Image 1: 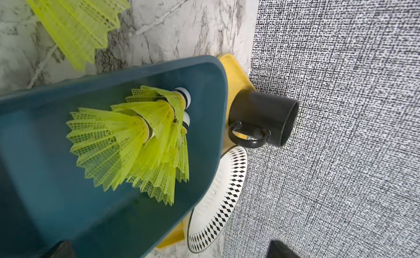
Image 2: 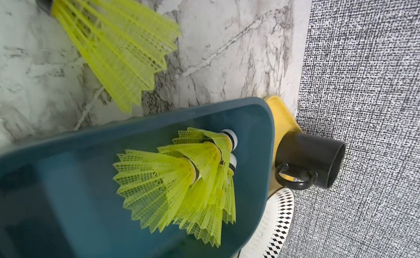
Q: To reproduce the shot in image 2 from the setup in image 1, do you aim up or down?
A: up
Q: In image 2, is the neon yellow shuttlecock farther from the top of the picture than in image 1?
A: yes
